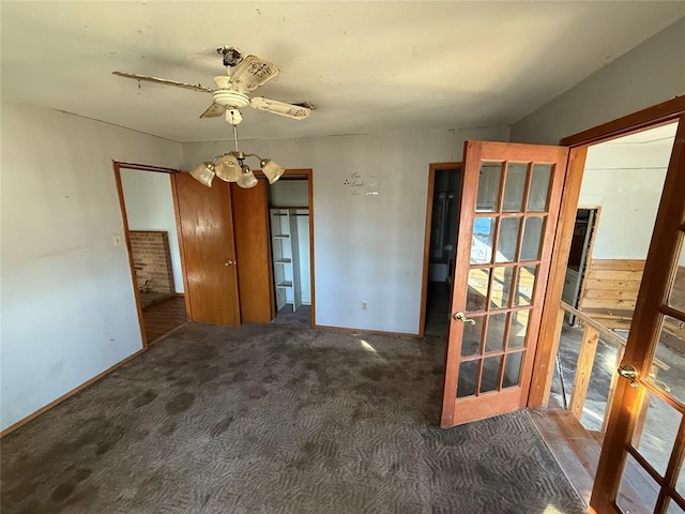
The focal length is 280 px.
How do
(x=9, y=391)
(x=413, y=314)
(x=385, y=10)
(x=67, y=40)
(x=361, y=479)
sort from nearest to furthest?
(x=385, y=10) → (x=67, y=40) → (x=361, y=479) → (x=9, y=391) → (x=413, y=314)

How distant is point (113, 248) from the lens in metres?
2.78

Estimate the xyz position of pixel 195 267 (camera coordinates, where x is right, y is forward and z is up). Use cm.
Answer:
(-197, 369, -14)

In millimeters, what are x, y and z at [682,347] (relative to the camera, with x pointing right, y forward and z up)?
(1379, 1118, -367)

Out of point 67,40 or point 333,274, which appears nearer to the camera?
point 67,40

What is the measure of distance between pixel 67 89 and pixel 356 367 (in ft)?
10.3

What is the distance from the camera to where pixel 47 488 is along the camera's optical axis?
5.32ft

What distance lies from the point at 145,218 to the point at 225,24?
461 cm

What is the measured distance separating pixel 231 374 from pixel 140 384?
0.79 metres

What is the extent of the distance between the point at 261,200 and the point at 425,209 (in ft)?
6.55

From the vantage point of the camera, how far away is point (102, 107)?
2.20 m

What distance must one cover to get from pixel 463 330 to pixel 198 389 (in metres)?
2.30

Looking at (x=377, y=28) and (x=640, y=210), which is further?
(x=640, y=210)

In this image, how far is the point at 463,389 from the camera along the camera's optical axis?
2047 millimetres

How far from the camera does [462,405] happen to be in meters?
2.02

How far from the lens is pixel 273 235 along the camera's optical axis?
4.11 metres

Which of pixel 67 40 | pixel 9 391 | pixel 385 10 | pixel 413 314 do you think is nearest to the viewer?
pixel 385 10

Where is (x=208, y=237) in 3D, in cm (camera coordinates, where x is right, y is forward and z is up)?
(-173, 355, 25)

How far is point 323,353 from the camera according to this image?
120 inches

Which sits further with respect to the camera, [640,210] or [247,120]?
[640,210]

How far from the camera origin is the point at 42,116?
215cm

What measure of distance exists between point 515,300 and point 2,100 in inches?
153

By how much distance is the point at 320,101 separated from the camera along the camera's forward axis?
205cm
